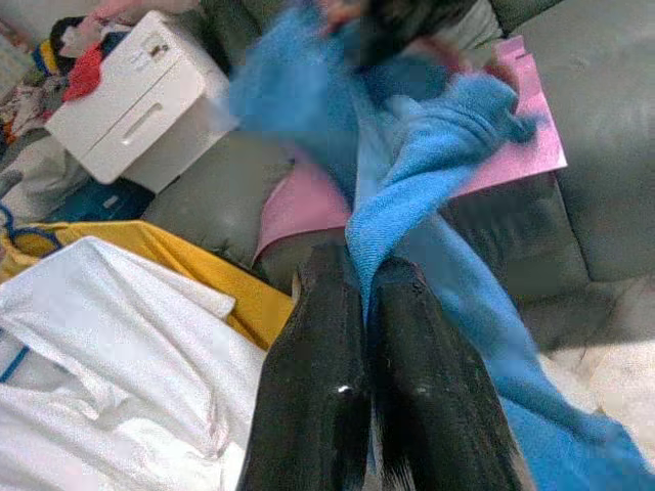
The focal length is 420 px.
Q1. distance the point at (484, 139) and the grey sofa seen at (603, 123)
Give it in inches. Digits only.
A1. 23.4

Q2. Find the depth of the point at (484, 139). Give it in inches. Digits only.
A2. 3.9

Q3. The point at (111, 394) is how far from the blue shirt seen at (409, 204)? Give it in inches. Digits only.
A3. 28.1

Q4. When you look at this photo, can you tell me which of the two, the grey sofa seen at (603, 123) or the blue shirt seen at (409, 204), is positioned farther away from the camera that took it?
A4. grey sofa

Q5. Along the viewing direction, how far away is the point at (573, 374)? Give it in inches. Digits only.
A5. 31.5

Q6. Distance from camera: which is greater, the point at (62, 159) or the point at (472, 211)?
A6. point at (62, 159)

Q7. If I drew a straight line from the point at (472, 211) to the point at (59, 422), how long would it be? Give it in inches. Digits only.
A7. 28.6

